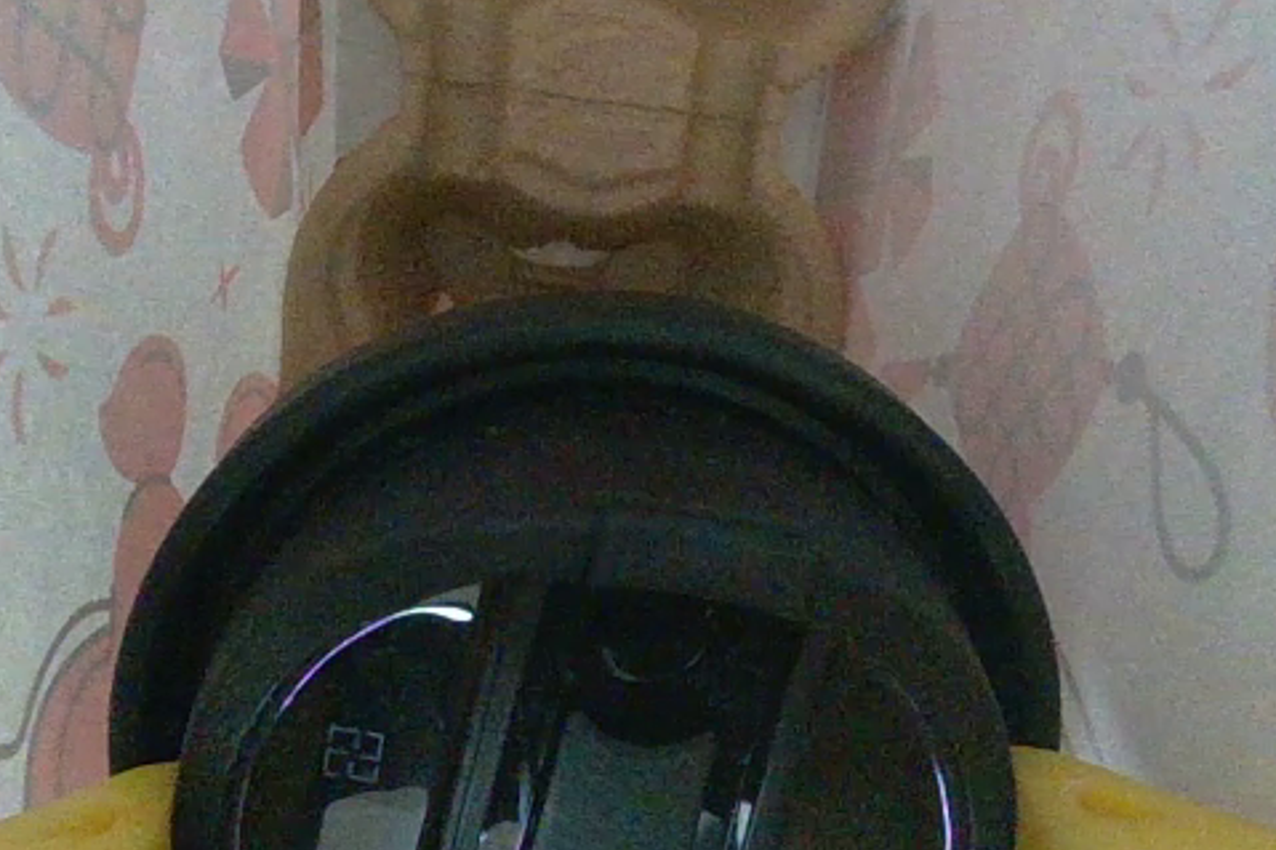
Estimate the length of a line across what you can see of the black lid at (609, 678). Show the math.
Actual size ≈ 8.3 cm
Edge pixels: (118, 678), (1053, 678)
Apparent size = 1053 − 118 = 935 px
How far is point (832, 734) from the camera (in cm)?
8.0
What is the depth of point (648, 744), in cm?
8.0
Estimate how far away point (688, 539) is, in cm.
7.2
